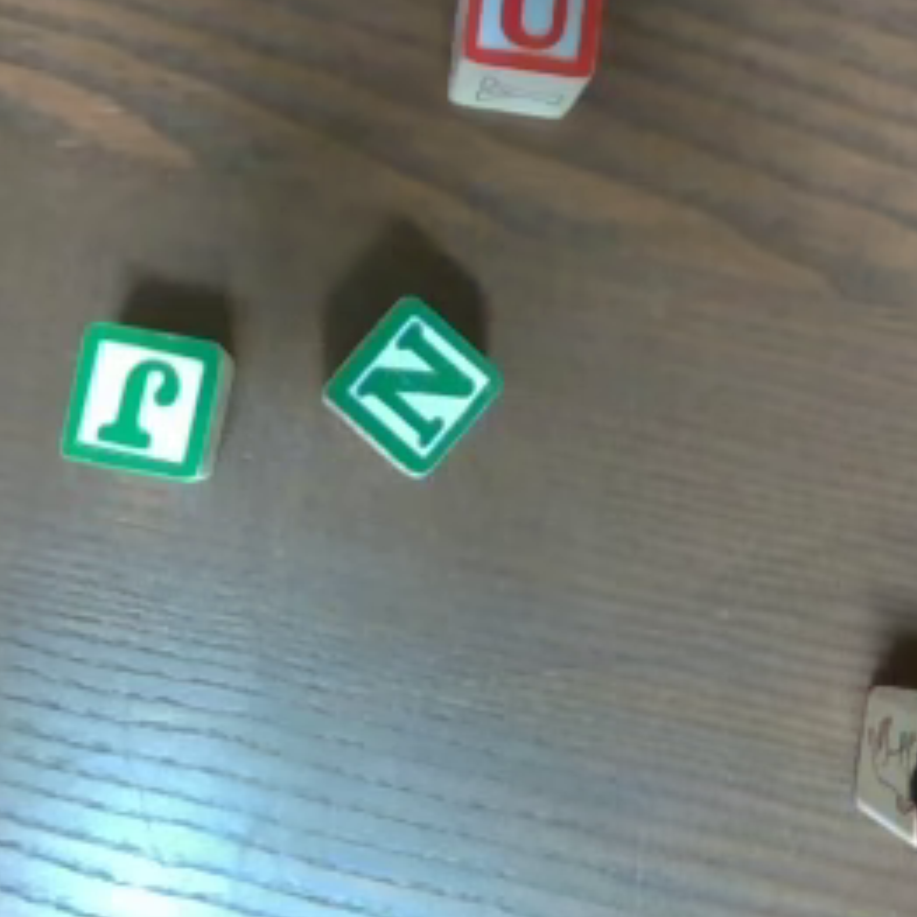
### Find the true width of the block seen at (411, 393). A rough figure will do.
3 cm

